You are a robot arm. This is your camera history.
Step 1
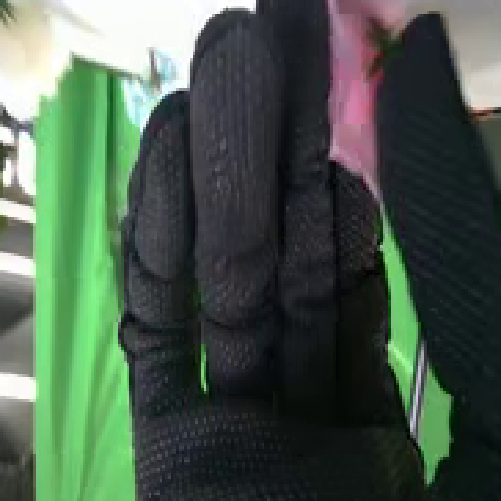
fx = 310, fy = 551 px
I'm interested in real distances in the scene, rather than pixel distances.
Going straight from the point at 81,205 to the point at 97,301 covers 0.22 m.
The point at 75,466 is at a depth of 1.29 m.
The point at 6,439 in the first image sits 3.18 m from the camera.
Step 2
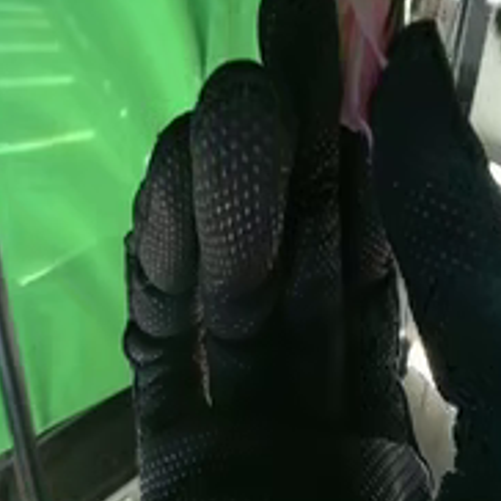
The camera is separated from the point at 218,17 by 1.19 m.
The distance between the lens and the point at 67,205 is 1.03 m.
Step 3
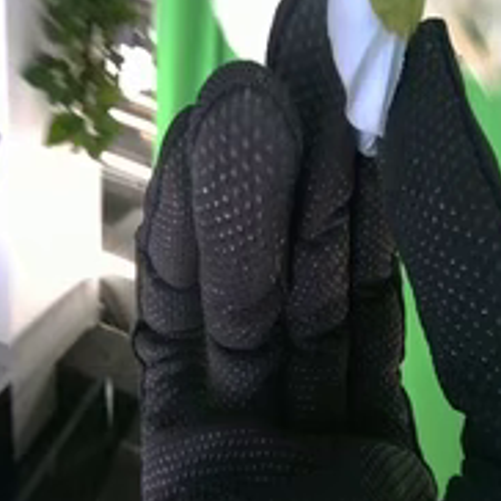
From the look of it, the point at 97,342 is 3.09 m from the camera.
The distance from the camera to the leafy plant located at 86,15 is 2.48 m.
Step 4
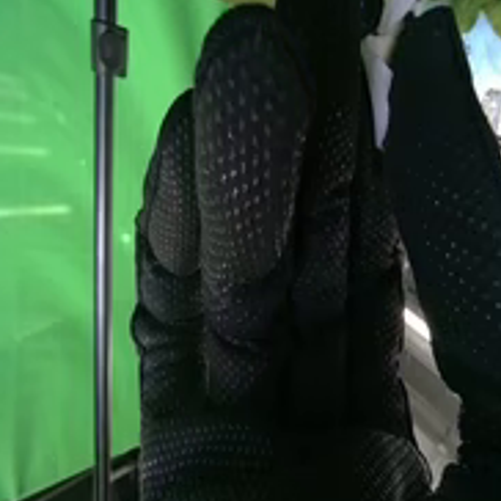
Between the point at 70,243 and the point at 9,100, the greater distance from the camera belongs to the point at 70,243.
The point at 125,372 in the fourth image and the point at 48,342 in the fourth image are 0.28 m apart.
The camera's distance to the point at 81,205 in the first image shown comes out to 1.24 m.
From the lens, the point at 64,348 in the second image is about 1.14 m away.
